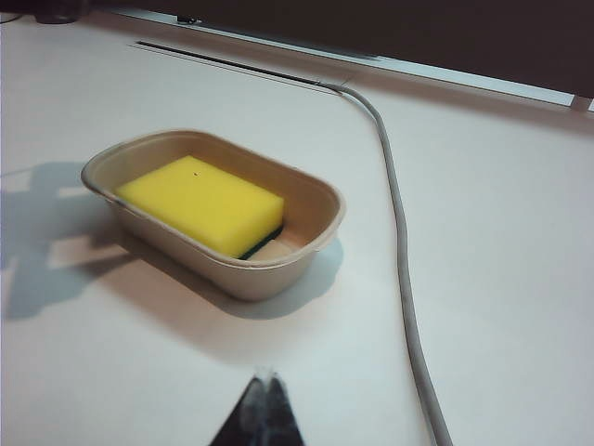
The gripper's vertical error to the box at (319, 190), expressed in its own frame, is 21 mm down.
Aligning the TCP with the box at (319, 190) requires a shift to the right.
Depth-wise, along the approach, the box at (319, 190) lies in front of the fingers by 210 mm.
